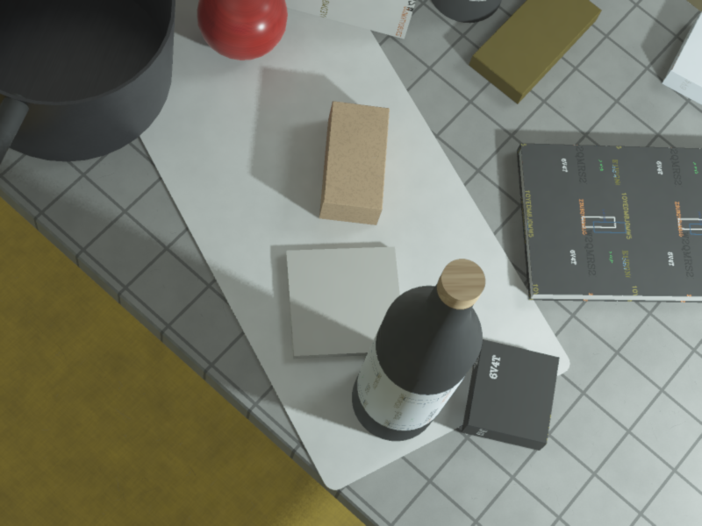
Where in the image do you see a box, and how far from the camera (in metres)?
(532, 43), 1.288 metres

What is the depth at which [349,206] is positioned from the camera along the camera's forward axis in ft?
3.88

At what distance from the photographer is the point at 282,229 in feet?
3.95

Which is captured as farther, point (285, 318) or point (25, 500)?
point (25, 500)

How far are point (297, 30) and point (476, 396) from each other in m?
0.40

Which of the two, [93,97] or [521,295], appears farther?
[521,295]

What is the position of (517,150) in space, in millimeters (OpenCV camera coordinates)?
(158, -107, 1261)

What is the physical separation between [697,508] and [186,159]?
0.55 metres

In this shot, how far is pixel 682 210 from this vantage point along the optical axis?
48.96 inches

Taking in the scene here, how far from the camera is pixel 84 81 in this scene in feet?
4.04

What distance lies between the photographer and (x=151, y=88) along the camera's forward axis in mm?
1160

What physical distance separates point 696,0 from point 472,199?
2.024ft

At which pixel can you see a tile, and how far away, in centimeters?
(339, 299), 117.8 centimeters

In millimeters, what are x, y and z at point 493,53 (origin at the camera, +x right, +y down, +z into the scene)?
(138, -203, 1278)

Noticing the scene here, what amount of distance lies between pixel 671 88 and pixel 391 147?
29.4 centimetres

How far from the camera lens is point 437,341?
94.3 centimetres

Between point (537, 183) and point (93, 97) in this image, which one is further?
point (537, 183)

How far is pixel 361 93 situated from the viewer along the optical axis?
1.27m

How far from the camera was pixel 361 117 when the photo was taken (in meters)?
1.21
